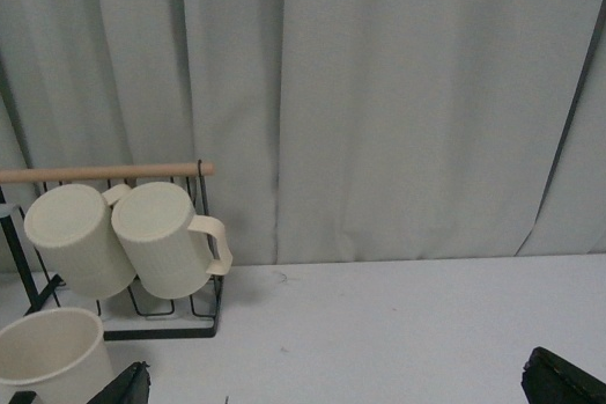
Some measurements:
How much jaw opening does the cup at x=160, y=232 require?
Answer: Roughly 0.082 meters.
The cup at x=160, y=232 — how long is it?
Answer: I make the cup at x=160, y=232 about 0.116 meters.
